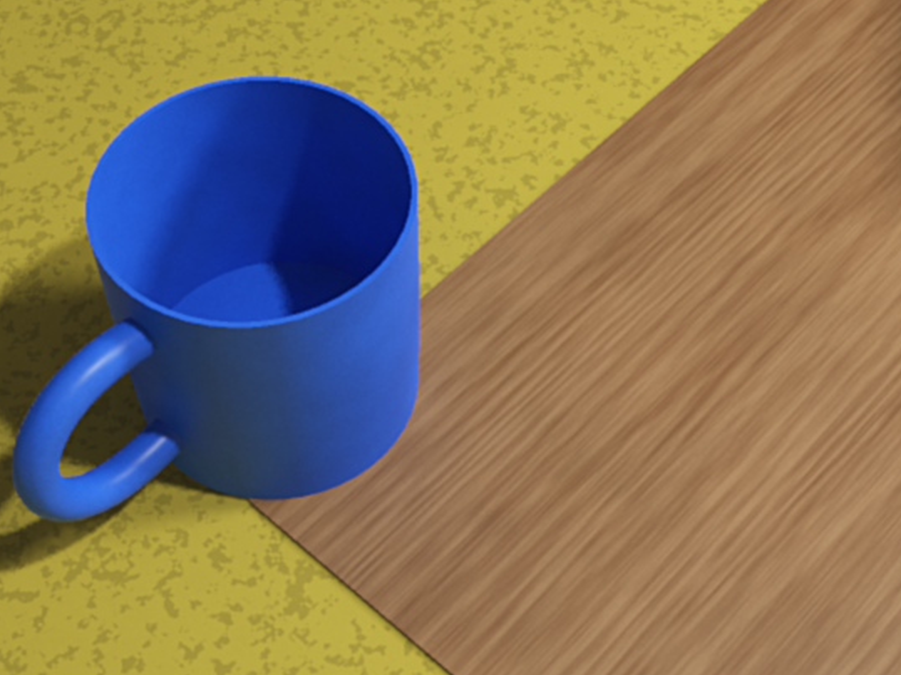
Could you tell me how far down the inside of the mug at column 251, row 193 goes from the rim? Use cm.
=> Roughly 7 cm.
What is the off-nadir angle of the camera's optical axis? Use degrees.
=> Roughly 36 degrees.
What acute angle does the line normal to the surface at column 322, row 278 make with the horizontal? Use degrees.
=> Roughly 90 degrees.
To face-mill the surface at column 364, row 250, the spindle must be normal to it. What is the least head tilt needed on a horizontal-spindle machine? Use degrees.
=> Roughly 1 degree.
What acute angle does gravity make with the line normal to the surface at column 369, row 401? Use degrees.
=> Roughly 89 degrees.
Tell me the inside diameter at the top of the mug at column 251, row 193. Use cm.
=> Roughly 7 cm.
